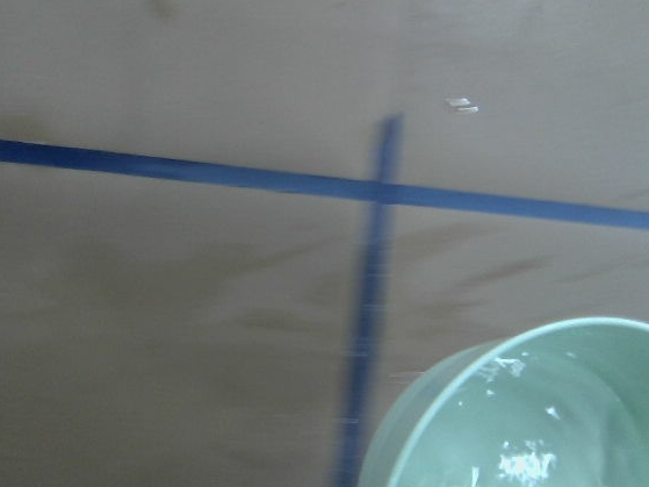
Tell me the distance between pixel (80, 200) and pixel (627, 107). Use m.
0.286m.
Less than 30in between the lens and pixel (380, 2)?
Yes.
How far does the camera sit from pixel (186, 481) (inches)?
9.6in.
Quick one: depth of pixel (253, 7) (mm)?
263mm.
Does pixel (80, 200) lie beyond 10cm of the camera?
Yes.
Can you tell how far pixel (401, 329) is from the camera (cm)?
26.5cm.
